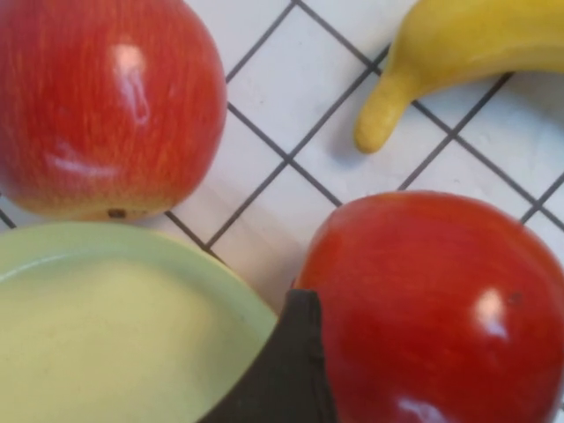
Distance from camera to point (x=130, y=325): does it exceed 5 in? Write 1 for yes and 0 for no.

1

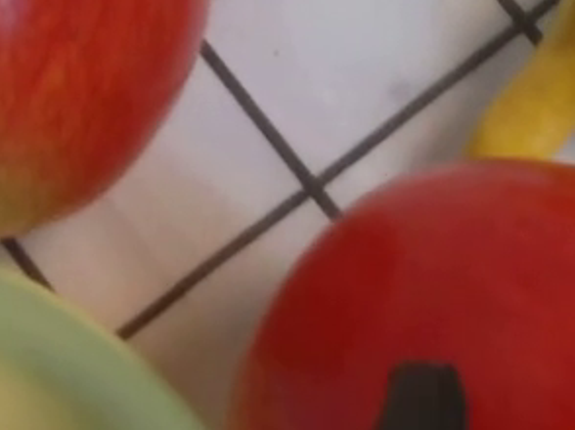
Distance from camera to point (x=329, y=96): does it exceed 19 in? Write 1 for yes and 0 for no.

0

